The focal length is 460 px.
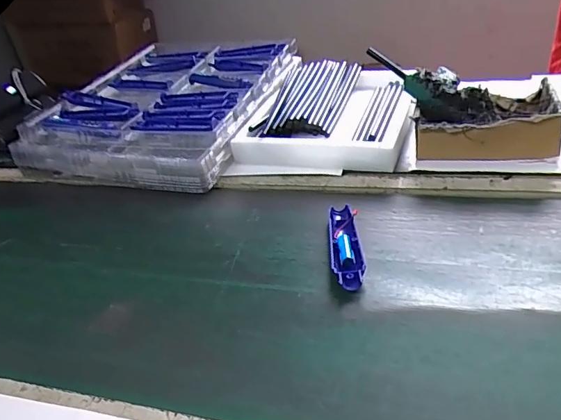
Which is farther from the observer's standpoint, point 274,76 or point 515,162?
point 274,76

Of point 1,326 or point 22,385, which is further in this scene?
point 1,326

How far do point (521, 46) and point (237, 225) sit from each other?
7.104 feet

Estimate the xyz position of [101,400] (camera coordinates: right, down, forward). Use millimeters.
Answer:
(-178, 190, 449)

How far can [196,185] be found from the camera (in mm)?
777

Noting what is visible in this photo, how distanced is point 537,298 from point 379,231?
0.695ft

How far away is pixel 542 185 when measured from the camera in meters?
0.661

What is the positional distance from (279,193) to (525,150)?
38.0 centimetres

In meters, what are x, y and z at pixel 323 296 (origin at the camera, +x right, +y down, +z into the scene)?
(0.051, 0.103, 0.541)

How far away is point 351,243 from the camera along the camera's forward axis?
0.593 meters

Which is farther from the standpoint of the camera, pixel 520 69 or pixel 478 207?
pixel 520 69

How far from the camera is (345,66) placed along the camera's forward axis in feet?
3.419

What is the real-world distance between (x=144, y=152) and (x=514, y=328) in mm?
688

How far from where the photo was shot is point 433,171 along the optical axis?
0.724m

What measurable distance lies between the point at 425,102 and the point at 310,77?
1.043 ft

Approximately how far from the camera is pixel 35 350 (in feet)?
3.251

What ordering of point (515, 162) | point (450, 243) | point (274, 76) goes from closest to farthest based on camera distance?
point (450, 243)
point (515, 162)
point (274, 76)

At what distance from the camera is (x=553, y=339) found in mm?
446

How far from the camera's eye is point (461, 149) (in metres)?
0.705

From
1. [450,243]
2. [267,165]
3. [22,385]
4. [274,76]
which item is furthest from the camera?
[274,76]

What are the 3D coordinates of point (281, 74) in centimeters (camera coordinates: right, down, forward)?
(0.3, -32.6, 110.3)

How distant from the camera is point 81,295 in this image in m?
1.075

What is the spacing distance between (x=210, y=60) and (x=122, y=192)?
527 millimetres
